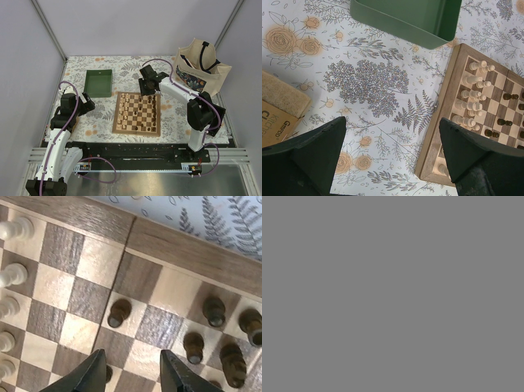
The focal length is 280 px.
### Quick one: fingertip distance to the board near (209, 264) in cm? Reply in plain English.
Approximately 8.8 centimetres.

